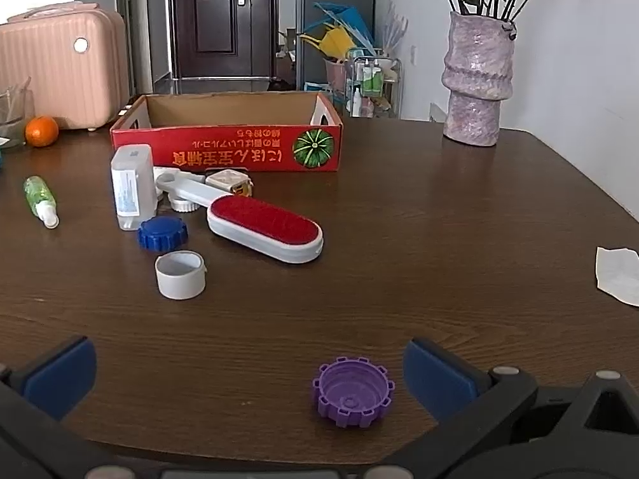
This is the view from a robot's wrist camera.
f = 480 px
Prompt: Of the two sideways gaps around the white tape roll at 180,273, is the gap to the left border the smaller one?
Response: yes

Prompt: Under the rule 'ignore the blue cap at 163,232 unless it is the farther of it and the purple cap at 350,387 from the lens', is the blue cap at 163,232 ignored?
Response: no

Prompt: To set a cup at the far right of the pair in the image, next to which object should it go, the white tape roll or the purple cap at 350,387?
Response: the purple cap

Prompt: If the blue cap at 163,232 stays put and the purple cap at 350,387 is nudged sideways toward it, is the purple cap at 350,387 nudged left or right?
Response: left

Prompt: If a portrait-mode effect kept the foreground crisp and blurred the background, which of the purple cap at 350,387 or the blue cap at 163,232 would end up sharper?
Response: the purple cap

